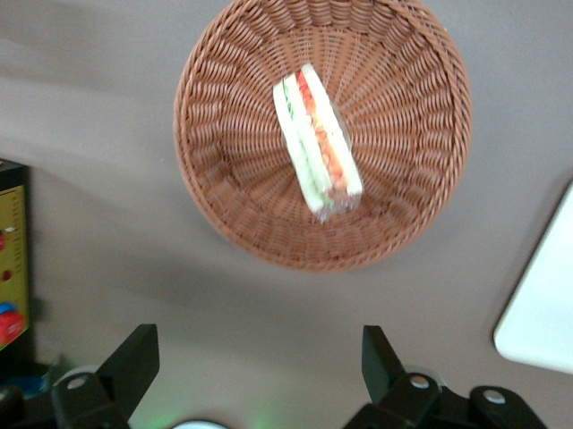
In the camera image, which side of the gripper is the sandwich @ (x=315, y=138) on: left or right?
=> right
On screen, must the sandwich @ (x=315, y=138) move down or up to reach the basket @ (x=233, y=206)?
=> down
Which way do you shift the gripper sideways to widen the gap between it and the basket @ (x=233, y=206)?
=> right
